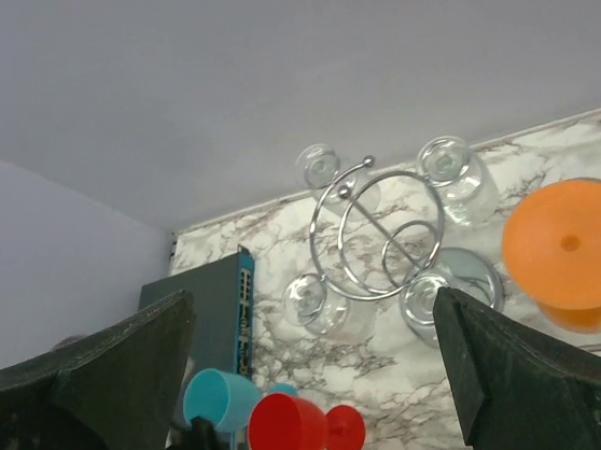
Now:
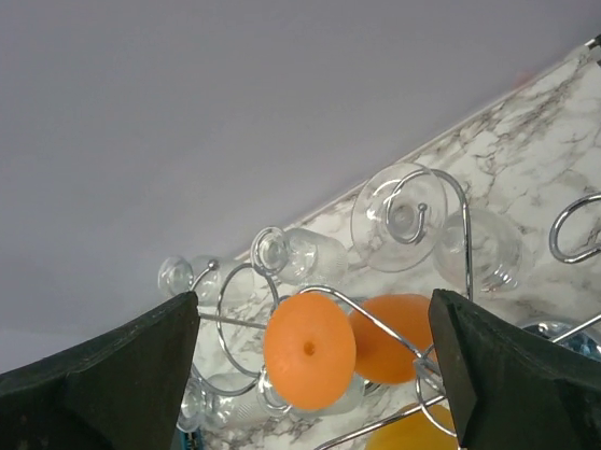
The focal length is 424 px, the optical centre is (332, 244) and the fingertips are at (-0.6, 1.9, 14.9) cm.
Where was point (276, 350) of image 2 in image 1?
[520, 240]
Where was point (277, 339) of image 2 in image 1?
[524, 230]
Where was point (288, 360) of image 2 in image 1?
[536, 251]
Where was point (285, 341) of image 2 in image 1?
[536, 233]
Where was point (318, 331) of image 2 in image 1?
[586, 227]
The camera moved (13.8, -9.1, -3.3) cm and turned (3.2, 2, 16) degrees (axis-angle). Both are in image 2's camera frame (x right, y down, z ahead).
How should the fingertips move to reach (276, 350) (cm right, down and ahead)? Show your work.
In image 1: (520, 240)
Lens distortion: small
With the camera's turn undone = (520, 240) rotated by (-3.2, -2, -16) degrees = (497, 214)
Shift in x = 497 - 276 = 221 px
Pixels from centre = 497 - 332 = 165 px
Depth = (focal length · move right - pixels from centre · move ahead) / shift = (424 · 13.8 - 165 · (-3.3)) / 221 = (5851.2 - (-544.5)) / 221 = 6395.7 / 221 = 28.9 cm
Right of the camera = (x - centre x) · depth / focal length = (276 - 332) · 28.9 / 424 = -3.8 cm
Down from the camera = (y - centre y) · depth / focal length = (350 - 244) · 28.9 / 424 = 7.2 cm
From the fingertips = (right, down, depth) - fingertips = (-3.8, 7.2, 28.9) - (-0.6, 1.9, 14.9) = (-3.2, 5.3, 14.0) cm
Between the fingers? no
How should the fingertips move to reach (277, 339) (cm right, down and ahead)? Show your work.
In image 1: (524, 230)
Lens distortion: small
With the camera's turn undone = (524, 230) rotated by (-3.2, -2, -16) degrees = (498, 204)
Shift in x = 498 - 277 = 221 px
Pixels from centre = 498 - 332 = 166 px
Depth = (focal length · move right - pixels from centre · move ahead) / shift = (424 · 13.8 - 166 · (-3.3)) / 221 = (5851.2 - (-547.8)) / 221 = 6399 / 221 = 29.0 cm
Right of the camera = (x - centre x) · depth / focal length = (277 - 332) · 29.0 / 424 = -3.8 cm
Down from the camera = (y - centre y) · depth / focal length = (339 - 244) · 29.0 / 424 = 6.5 cm
From the fingertips = (right, down, depth) - fingertips = (-3.8, 6.5, 29.0) - (-0.6, 1.9, 14.9) = (-3.2, 4.6, 14.1) cm
Between the fingers? no
